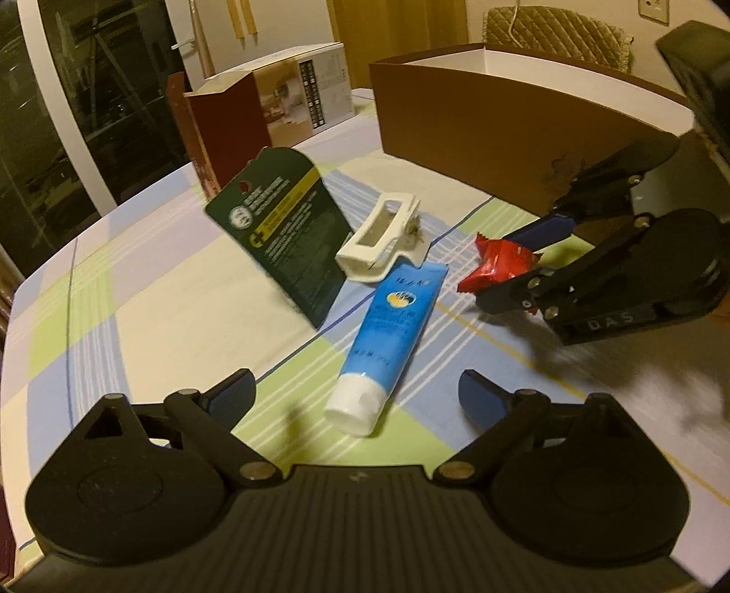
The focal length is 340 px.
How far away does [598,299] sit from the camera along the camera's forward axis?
113 millimetres

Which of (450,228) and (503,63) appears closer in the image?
(450,228)

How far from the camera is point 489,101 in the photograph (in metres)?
0.237

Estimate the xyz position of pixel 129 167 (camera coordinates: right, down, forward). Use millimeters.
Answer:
(-1100, -594, 1286)

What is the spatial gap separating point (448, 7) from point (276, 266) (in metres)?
0.956

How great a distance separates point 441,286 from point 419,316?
41mm

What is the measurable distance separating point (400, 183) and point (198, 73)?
1.305m

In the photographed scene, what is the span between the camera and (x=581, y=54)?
53.3cm

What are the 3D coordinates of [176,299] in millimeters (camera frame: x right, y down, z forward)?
(-160, 7, 270)

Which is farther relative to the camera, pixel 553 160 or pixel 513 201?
pixel 513 201

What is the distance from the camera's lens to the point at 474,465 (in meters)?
0.062

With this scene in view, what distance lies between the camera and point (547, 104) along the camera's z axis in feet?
0.644

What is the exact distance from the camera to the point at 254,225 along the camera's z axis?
19.3cm

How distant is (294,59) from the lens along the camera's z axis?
0.382 meters

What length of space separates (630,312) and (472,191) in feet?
0.786

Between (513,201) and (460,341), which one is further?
(513,201)

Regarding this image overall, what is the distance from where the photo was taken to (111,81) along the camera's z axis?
102.9 cm

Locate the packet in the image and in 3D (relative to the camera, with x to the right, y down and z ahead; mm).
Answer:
(495, 265), at (81, -15, 190)
